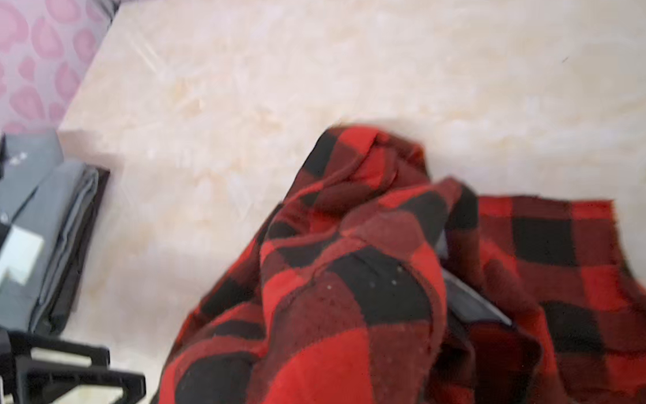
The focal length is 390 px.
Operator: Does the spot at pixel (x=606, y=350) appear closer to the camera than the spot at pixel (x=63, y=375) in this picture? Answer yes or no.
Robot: No
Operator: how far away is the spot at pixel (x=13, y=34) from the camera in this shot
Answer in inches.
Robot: Approx. 22.2 inches
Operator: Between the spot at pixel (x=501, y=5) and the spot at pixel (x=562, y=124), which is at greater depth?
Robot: The spot at pixel (x=501, y=5)
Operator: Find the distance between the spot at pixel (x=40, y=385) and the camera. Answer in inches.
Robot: Approx. 7.2 inches
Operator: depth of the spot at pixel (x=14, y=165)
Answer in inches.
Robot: Approx. 18.7 inches
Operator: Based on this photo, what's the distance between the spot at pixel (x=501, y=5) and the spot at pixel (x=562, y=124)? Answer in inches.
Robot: Approx. 5.7 inches
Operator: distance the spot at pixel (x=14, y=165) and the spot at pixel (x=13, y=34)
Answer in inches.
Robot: Approx. 9.5 inches
